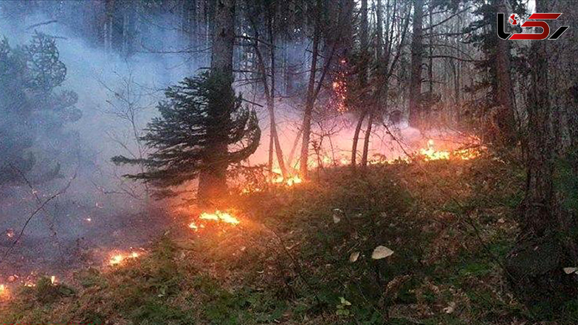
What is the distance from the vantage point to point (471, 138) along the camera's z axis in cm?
1136

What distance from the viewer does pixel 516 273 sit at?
4.12 metres

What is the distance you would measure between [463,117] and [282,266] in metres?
11.9

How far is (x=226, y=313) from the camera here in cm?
477

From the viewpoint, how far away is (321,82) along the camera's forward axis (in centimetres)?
1096

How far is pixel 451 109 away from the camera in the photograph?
2925 cm

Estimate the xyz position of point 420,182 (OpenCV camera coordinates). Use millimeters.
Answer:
(2797, 421, 8492)

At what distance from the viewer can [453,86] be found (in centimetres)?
3697

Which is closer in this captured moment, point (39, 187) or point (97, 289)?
point (97, 289)

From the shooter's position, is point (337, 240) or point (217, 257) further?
point (217, 257)

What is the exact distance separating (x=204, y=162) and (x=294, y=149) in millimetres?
5758

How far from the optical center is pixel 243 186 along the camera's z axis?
30.9 feet

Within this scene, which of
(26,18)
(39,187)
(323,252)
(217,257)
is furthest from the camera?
(26,18)

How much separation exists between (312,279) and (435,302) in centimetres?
149

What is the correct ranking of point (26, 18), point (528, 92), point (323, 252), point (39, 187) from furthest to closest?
point (26, 18) > point (39, 187) > point (323, 252) > point (528, 92)

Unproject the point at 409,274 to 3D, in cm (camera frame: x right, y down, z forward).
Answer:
(136, 126, 450)

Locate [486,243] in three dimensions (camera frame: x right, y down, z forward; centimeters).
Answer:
(259, 107, 523)

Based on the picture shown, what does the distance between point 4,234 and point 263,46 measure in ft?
34.1

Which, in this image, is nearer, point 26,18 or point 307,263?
point 307,263

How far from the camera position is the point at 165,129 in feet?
27.8

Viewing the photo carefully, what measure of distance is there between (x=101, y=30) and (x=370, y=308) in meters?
27.5

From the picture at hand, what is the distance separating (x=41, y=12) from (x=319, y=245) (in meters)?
25.6

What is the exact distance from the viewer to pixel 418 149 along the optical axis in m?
14.0
